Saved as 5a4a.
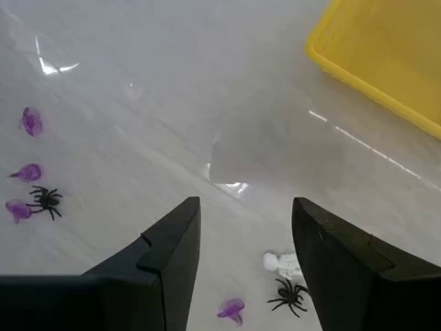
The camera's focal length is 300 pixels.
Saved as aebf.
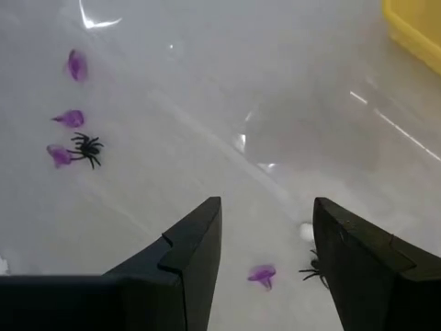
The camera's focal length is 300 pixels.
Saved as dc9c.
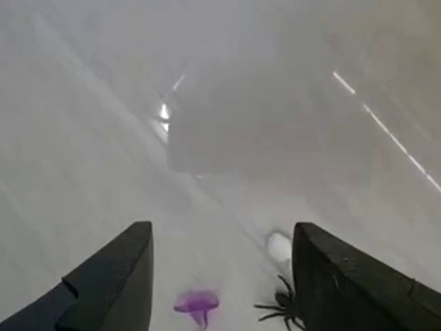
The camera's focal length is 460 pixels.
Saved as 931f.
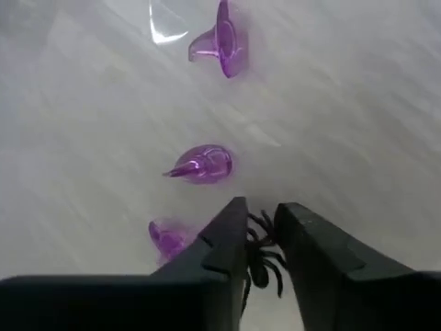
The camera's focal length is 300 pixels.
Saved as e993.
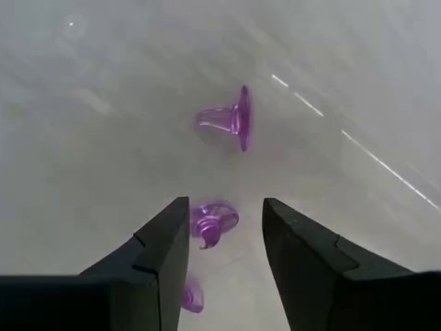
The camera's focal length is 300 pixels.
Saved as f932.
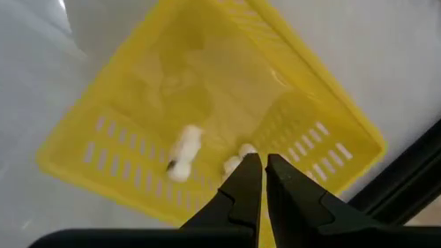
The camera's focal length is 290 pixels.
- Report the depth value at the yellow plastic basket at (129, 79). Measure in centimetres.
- The camera is 17.4 cm from the yellow plastic basket at (129, 79).
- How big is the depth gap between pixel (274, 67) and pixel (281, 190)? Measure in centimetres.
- I'd say 10.5 cm.
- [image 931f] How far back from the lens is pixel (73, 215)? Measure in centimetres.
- Estimated at 13.1 cm.
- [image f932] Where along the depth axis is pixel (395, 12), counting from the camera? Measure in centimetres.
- Roughly 19.2 cm from the viewpoint.
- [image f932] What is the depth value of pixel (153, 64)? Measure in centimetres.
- About 17.3 cm from the camera.
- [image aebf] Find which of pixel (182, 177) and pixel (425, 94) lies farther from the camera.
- Pixel (182, 177) is the more distant one.
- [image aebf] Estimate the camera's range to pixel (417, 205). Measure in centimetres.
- The camera is 20.4 cm from pixel (417, 205).
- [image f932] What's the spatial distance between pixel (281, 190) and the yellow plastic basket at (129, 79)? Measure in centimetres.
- Around 12.5 cm, point to point.
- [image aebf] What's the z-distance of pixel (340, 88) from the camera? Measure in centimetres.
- Maybe 20.5 cm.
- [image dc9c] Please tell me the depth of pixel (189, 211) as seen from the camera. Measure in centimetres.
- I'd estimate 23.4 cm.
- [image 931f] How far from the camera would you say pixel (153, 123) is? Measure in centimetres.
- Approximately 10.7 cm.
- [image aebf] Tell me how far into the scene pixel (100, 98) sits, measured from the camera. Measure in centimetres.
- Pixel (100, 98) sits about 25.9 cm away.
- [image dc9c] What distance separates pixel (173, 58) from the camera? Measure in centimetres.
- Estimated at 22.3 cm.
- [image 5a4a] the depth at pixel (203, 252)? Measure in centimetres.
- Estimated at 24.5 cm.
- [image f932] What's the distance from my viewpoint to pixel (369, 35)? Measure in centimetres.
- That's 19.7 cm.
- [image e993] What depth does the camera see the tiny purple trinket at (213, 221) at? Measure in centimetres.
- 13.1 cm, roughly.
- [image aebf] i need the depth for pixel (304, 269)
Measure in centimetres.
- Looks like 23.5 cm.
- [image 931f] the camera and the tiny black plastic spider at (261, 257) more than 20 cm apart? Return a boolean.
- false
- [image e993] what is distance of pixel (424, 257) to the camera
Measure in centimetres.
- About 14.1 cm.
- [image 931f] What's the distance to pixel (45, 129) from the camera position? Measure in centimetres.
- Roughly 13.1 cm.
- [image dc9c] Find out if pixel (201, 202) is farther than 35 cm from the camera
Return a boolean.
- false
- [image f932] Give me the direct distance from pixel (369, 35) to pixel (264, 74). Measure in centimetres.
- Around 8.3 cm.
